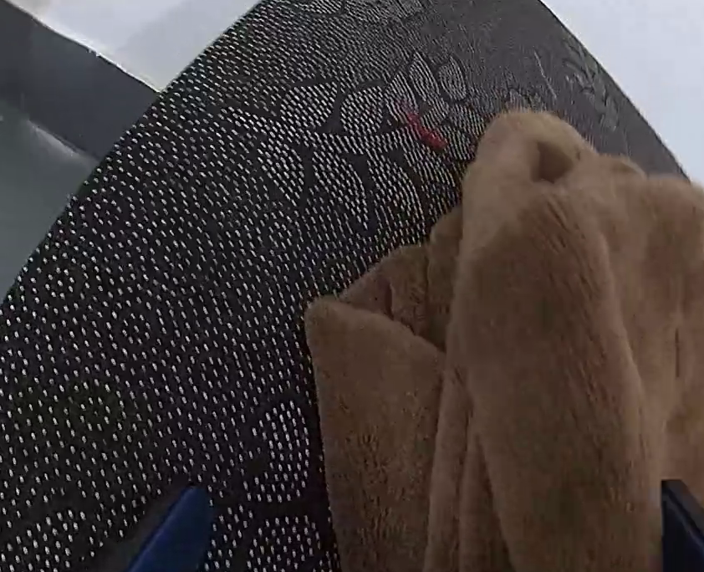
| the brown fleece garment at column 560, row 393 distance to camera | 9.1 centimetres |
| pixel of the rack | Not in this picture |
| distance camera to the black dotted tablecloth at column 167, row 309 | 13.0 centimetres |
